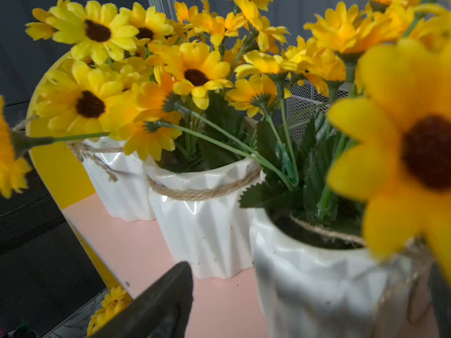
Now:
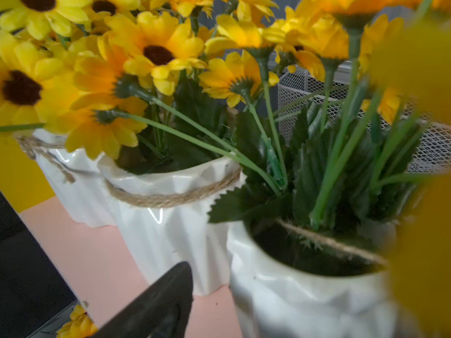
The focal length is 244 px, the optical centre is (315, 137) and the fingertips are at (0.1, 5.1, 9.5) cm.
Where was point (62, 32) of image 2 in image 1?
[116, 58]
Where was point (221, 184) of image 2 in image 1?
[243, 182]
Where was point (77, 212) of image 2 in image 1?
[114, 208]
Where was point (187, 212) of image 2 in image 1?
[215, 205]
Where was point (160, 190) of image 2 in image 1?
[194, 186]
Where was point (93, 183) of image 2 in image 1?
[130, 182]
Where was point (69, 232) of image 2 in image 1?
[107, 226]
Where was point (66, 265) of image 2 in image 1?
[108, 252]
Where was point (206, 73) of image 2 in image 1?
[232, 90]
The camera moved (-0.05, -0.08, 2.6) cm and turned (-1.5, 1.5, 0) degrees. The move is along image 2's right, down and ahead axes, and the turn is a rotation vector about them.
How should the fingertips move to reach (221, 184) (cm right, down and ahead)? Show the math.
In image 1: (243, 182)
Lens distortion: small
Corrected for the turn = (243, 182) rotated by (1.5, -1.5, 0) degrees = (236, 176)
Shift in x = 236 − 221 = 15 px
Pixels from centre = 236 − 315 = -79 px
Depth = (focal length × move right − pixels from centre × move ahead) / shift = (244 × (-0.05) − (-79) × 2.6) / 15 = (-12.2 − (-205.4)) / 15 = 193.2 / 15 = 12.9 cm
Right of the camera ≈ -4.9 cm
Down from the camera ≈ 2.3 cm
From the fingertips = (right, down, depth) − fingertips = (-4.9, 2.3, 12.9) − (0.1, 5.1, 9.5) = (-5.0, -2.8, 3.4) cm
Would closing now pinch that exact spot? no
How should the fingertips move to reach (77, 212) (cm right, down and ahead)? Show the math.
In image 1: (114, 208)
Lens distortion: small
Corrected for the turn = (114, 208) rotated by (1.5, -1.5, 0) degrees = (105, 203)
Shift in x = 105 − 77 = 28 px
Pixels from centre = 105 − 315 = -210 px
Depth = (focal length × move right − pixels from centre × move ahead) / shift = (244 × (-0.05) − (-210) × 2.6) / 28 = (-12.2 − (-546)) / 28 = 533.8 / 28 = 19.1 cm
Right of the camera ≈ -18.7 cm
Down from the camera ≈ 5.5 cm
From the fingertips = (right, down, depth) − fingertips = (-18.7, 5.5, 19.1) − (0.1, 5.1, 9.5) = (-18.8, 0.4, 9.6) cm
Would closing now pinch that exact spot? no
